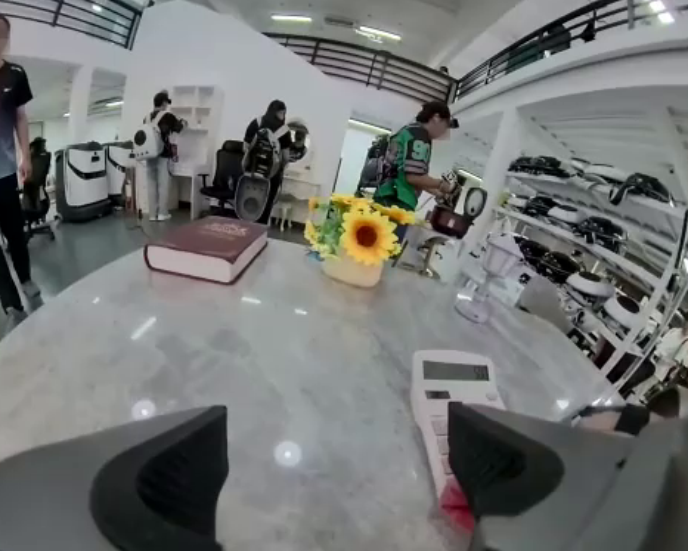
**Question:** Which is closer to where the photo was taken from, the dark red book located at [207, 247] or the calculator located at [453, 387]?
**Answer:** calculator

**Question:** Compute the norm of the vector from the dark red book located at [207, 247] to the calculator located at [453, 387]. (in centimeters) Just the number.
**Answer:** 39.2

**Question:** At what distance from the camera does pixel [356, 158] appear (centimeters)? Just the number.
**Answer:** 474.6

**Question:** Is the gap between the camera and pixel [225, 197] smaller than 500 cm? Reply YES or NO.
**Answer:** YES.

